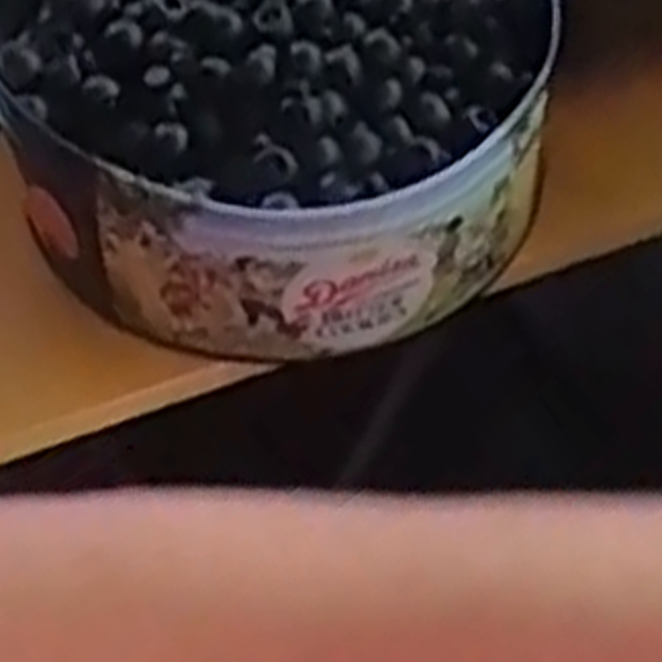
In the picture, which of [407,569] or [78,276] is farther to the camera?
[78,276]

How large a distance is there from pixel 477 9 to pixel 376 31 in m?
0.040

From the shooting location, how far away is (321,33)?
52.3 cm

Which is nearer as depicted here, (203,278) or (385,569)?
(385,569)

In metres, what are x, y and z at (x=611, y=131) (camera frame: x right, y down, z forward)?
(0.103, -0.073, 0.593)

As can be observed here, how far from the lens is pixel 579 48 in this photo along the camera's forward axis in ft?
1.871

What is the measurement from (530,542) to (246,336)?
256 mm

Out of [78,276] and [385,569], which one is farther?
[78,276]

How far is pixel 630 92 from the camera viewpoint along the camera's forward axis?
59.9 cm

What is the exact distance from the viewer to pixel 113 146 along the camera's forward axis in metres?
0.517

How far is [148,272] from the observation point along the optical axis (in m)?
0.514

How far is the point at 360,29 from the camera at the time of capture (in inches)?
20.93

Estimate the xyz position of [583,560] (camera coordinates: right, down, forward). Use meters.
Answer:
(0.044, 0.041, 0.277)

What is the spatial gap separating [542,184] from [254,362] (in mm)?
124

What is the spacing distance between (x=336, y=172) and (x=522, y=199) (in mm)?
70

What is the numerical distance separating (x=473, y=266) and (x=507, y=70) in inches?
2.61

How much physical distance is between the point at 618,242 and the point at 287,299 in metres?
0.143

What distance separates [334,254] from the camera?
492 mm

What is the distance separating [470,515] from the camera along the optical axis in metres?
0.285

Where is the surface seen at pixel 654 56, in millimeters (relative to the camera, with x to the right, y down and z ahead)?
(122, -103, 611)

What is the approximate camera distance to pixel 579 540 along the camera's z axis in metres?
0.280
